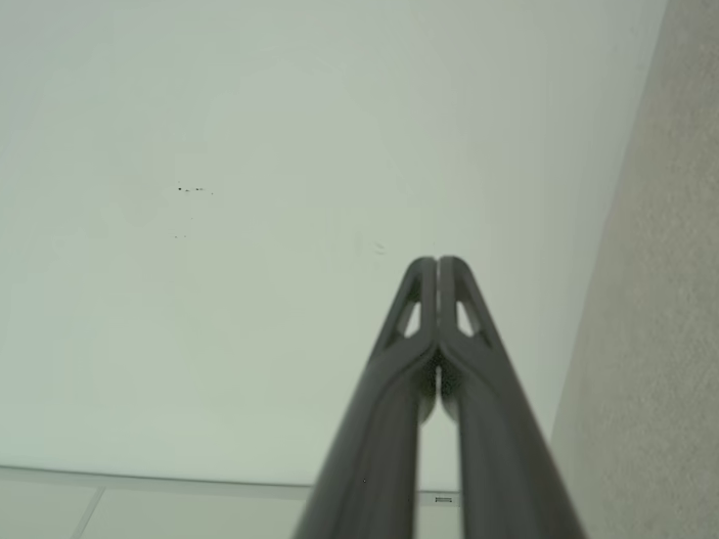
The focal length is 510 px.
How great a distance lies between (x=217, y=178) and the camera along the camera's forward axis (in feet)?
2.04

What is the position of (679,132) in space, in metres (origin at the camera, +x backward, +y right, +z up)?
(-0.252, 0.178, 0.077)

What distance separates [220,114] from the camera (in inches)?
22.72

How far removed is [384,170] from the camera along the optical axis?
584 mm

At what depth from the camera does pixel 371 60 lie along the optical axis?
52.7 cm

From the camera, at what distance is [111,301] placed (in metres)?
0.75

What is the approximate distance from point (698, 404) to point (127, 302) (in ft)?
2.32

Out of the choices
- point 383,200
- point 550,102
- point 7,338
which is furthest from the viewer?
point 7,338

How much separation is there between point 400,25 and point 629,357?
1.287 feet

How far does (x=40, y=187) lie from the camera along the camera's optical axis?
660mm

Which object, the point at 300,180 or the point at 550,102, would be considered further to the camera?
the point at 300,180

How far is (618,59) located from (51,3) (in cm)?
59.6

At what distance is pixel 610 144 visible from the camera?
0.54 metres

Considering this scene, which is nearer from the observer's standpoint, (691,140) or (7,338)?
(691,140)

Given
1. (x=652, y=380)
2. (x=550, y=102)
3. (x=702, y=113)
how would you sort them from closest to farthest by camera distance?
1. (x=702, y=113)
2. (x=652, y=380)
3. (x=550, y=102)

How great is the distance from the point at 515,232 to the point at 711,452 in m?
0.41

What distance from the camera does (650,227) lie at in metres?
0.29

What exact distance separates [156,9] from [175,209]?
0.23 metres

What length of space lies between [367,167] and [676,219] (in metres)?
0.38

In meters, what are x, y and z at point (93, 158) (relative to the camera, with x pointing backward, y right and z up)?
(-0.628, -0.310, 0.133)

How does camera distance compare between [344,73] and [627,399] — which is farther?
[344,73]

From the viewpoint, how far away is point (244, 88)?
21.98 inches

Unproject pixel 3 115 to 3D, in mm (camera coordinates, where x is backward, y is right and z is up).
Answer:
(-613, -404, 177)
